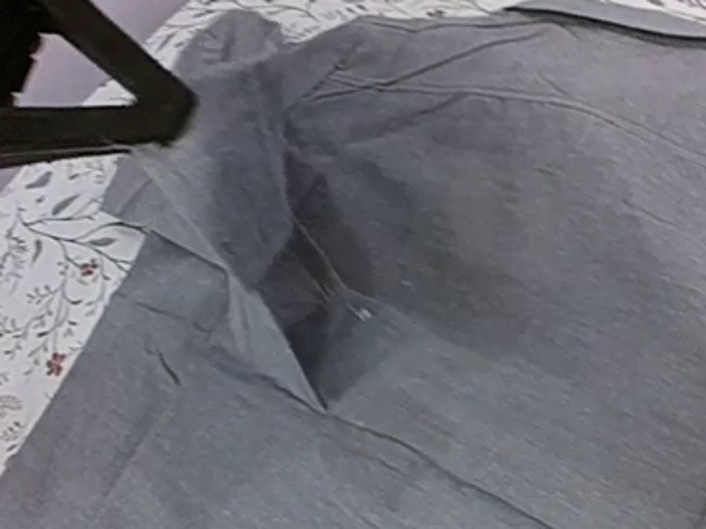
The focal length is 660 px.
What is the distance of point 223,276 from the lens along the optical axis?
393 millimetres

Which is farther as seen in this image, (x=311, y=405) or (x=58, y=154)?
(x=311, y=405)

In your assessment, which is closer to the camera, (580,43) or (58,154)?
(58,154)

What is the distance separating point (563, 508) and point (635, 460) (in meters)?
0.038

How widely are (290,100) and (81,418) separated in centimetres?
26.4

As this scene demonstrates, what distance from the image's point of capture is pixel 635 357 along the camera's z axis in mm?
279

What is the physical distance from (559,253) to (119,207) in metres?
0.317

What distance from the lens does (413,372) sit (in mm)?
314

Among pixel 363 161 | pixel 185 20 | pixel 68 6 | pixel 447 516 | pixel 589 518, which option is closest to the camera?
pixel 68 6

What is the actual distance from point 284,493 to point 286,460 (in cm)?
1.7

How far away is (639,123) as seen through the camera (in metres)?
0.354

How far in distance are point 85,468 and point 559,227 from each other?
0.981ft

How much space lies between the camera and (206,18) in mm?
601

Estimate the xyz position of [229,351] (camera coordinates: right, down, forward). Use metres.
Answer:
(-0.069, 0.048, 0.360)

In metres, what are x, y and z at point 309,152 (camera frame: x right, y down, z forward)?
(-0.029, -0.074, 0.429)

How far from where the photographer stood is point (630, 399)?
269mm

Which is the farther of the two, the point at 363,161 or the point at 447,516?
the point at 363,161

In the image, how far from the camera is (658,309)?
28.7 cm

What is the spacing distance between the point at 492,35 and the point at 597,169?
0.152 meters

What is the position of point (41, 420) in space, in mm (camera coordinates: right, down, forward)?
(-201, 97, 378)

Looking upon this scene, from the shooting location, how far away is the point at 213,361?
358 mm

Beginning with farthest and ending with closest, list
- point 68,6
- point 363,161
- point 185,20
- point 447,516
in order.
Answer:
point 185,20 → point 363,161 → point 447,516 → point 68,6

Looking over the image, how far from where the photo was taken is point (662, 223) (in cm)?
31.2
